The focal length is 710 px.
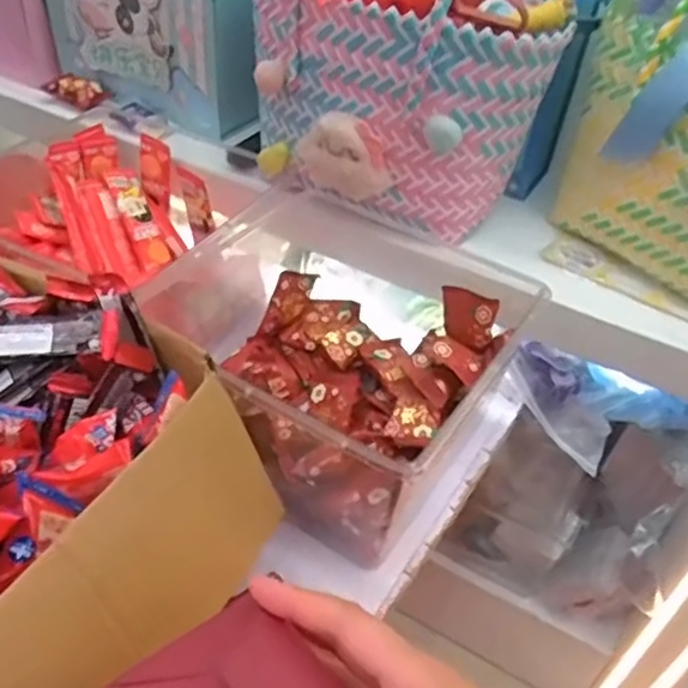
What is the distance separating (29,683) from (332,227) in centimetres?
48.2

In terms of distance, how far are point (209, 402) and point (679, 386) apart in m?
0.420

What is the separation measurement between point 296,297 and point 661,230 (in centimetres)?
33.3

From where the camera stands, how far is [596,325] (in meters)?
0.627

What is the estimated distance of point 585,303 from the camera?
2.070 ft

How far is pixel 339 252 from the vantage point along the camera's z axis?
71.3 centimetres

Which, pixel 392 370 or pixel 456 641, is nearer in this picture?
pixel 392 370

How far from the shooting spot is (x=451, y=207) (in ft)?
2.151

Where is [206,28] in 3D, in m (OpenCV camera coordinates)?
(-0.142, -0.327, 0.733)

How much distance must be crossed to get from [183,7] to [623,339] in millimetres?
547

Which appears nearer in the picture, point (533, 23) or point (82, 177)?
point (533, 23)

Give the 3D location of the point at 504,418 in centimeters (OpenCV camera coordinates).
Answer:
(15.5, 7.3, 68.5)

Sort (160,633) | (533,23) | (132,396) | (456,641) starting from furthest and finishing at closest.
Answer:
(456,641), (533,23), (132,396), (160,633)

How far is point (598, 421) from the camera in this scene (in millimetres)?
697

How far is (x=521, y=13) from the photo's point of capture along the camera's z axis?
571 millimetres

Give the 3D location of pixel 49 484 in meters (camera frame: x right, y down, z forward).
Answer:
(-0.160, 0.077, 0.384)

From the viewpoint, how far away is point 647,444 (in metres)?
0.837

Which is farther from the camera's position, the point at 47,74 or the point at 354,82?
the point at 47,74

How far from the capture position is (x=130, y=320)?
456 mm

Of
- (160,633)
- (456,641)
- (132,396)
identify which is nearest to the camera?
(160,633)

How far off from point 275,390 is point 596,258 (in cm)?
34.0

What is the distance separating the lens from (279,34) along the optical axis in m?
0.629

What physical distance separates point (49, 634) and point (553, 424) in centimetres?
51.0
